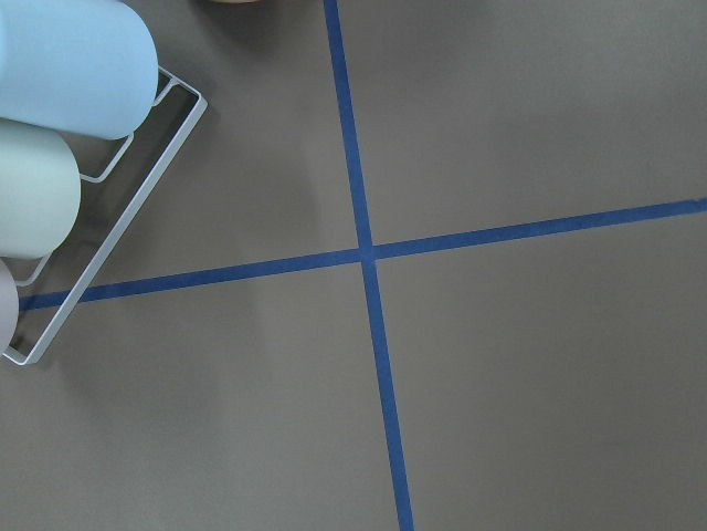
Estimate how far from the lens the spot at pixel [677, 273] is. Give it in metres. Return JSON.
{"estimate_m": 0.355}
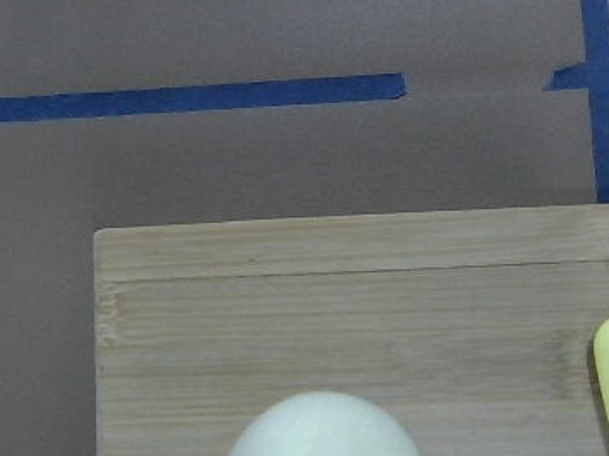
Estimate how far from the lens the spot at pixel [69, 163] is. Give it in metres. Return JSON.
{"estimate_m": 0.305}
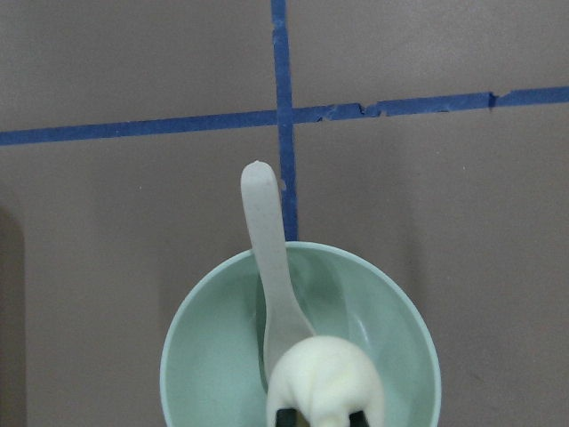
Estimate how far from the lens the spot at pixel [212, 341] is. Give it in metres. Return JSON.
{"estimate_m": 0.233}
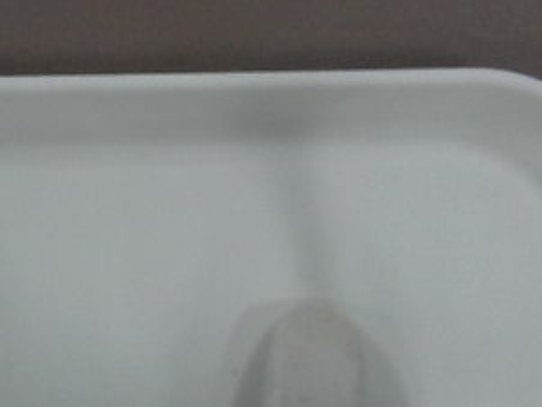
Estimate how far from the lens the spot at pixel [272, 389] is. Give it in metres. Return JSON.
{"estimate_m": 0.158}
